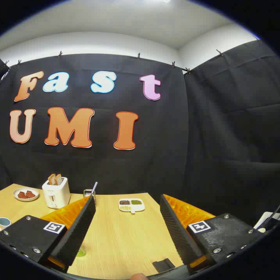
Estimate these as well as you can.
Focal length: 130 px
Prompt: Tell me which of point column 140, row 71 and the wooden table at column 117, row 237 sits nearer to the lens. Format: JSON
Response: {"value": "wooden table at column 117, row 237"}

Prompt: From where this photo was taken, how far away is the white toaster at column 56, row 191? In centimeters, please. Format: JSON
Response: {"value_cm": 49.7}

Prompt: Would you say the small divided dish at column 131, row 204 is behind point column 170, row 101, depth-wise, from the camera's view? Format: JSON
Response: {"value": false}

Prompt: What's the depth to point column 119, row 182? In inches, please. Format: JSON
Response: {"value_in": 34.5}

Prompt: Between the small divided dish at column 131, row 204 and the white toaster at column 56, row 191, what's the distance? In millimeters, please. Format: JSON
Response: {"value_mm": 441}

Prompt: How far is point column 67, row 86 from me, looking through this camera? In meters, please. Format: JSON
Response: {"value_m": 0.812}

